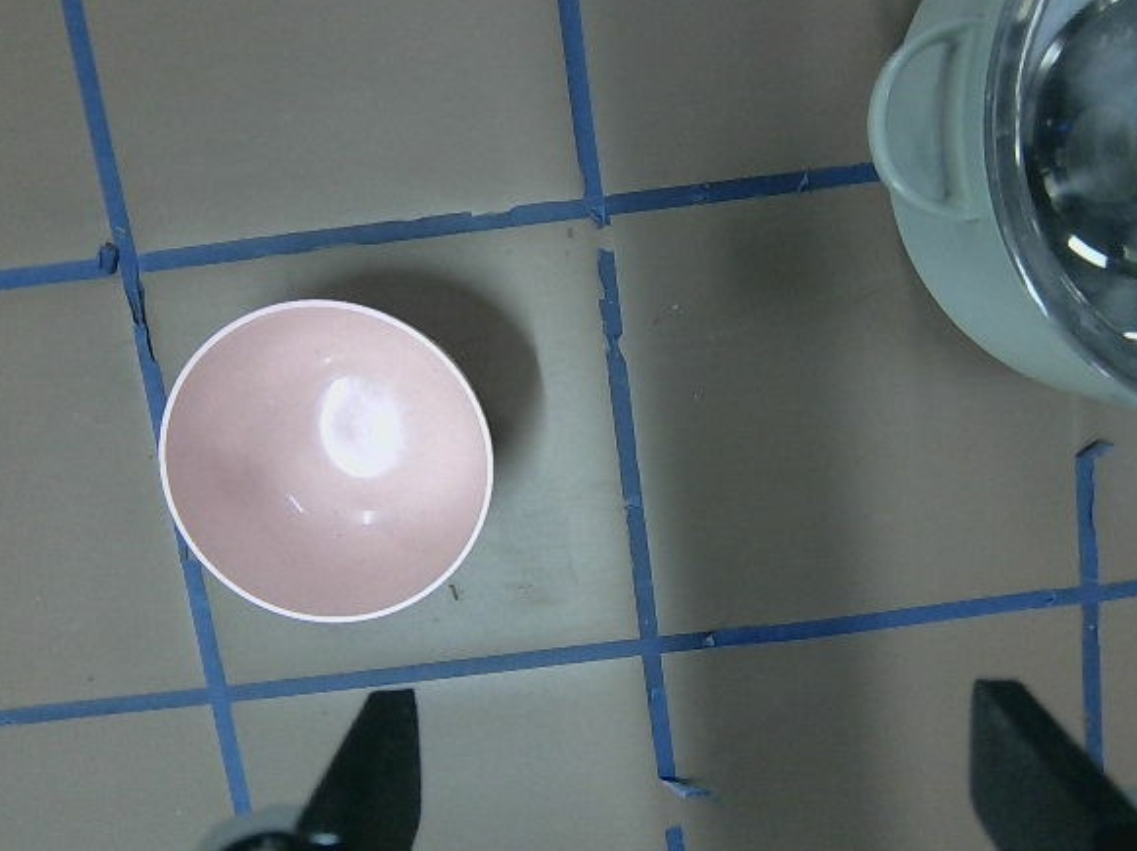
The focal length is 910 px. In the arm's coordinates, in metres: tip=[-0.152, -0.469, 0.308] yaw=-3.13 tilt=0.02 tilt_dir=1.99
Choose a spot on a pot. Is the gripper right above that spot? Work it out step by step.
Pot: at (1063, 206)
Going straight down, the gripper lands at: (641, 416)
Gap right in the image ≈ 0.187 m
Gap up in the image ≈ 0.100 m
Image right, in the arm's axes = (cos(yaw), sin(yaw)) = (cos(-3.13), sin(-3.13)) = (-1.000, -0.012)
Image up, in the arm's axes = (-sin(yaw), cos(yaw)) = (0.012, -1.000)
Move = gap right × image right + gap up × image up = 0.187 × (-1.000, -0.012) + 0.100 × (0.012, -1.000) = (-0.186, -0.102) m
Goal = tip + move = (-0.152, -0.469) + (-0.186, -0.102) = (-0.338, -0.571) m
Length of the move = √((-0.186)² + (-0.102)²) = 0.212 m
Lined up (within 0.02 m)? 0.212 ≥ 0.02, so no
